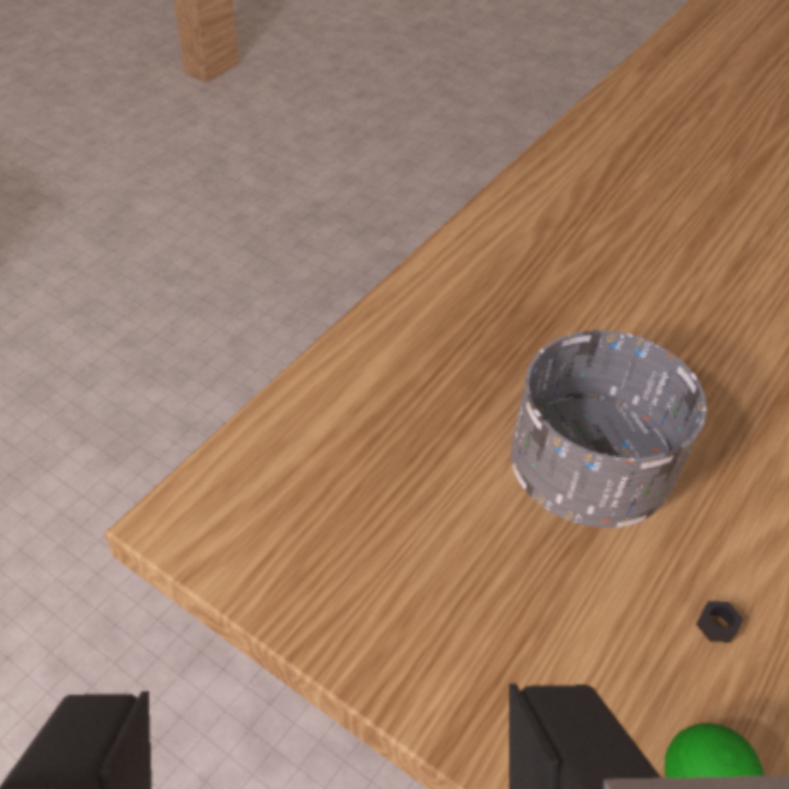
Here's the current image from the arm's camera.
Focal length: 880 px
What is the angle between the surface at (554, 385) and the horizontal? 90 deg.
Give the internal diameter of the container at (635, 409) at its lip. 9.8 cm.
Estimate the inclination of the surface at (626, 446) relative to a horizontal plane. 0 deg.
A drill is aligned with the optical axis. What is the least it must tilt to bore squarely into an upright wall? 48 deg.
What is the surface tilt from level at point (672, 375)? 90 deg.
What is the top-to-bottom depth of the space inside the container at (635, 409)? 6.0 cm.
